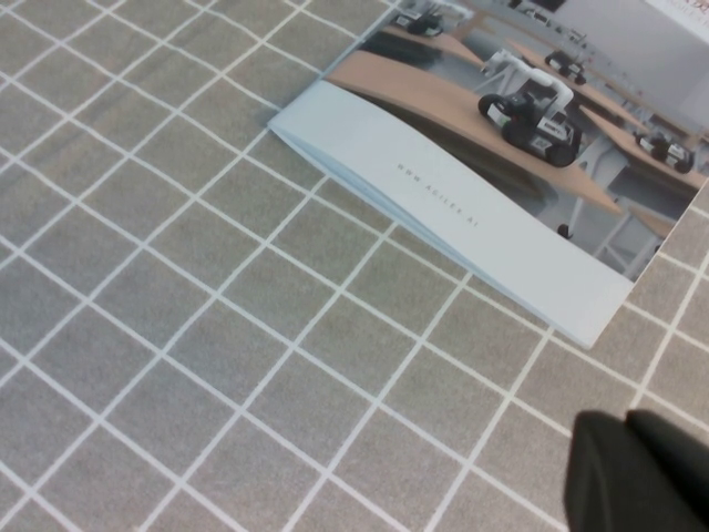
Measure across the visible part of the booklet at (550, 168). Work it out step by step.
Physical size ≈ 20.7 cm
Edge pixels: (363, 41), (661, 243)
Size in the image = sqrt((661 - 363)^2 + (243 - 41)^2) = 360 px
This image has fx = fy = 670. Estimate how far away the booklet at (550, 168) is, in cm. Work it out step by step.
Distance from the camera = focal length * physical size / size in the image = 670 * 20.7 / 360 = 38.5 cm
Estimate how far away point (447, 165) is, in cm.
36.6
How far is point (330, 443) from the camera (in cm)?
30.3
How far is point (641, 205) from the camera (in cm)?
36.6
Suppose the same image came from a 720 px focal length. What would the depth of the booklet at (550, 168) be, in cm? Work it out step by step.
Distance from the camera = focal length * physical size / size in the image = 720 * 20.7 / 360 = 41.4 cm
